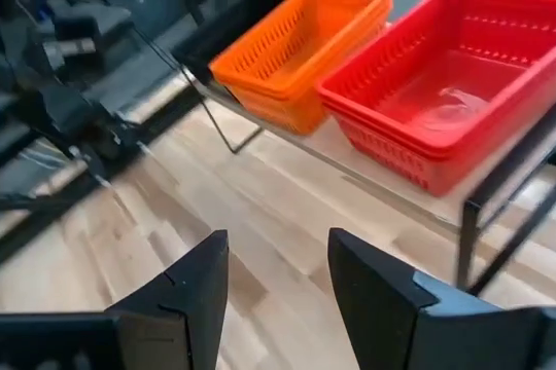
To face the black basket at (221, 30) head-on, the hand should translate 5 cm left and 10 cm up.
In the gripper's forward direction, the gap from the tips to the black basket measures 41 cm.
